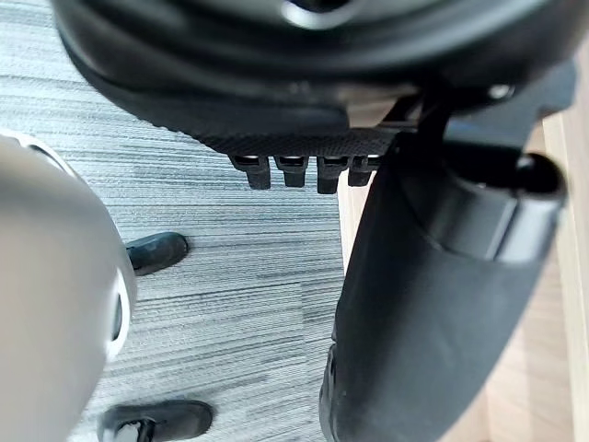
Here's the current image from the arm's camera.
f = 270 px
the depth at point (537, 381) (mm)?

334 mm

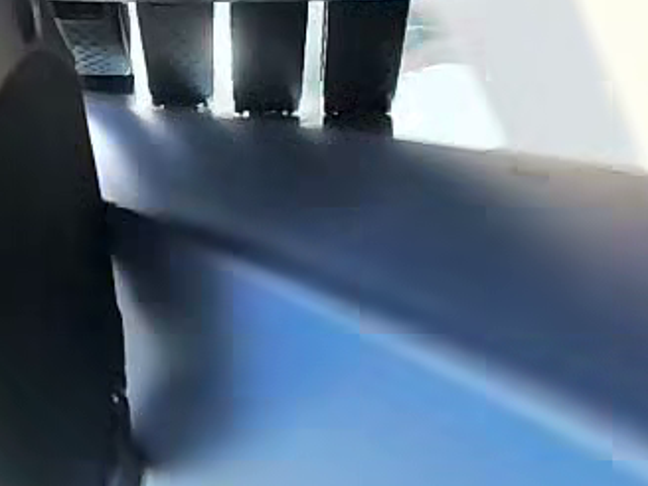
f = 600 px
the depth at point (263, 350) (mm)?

69 mm

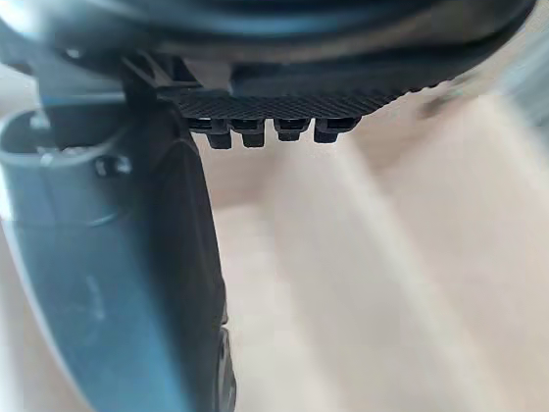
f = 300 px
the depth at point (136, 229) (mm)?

51 mm

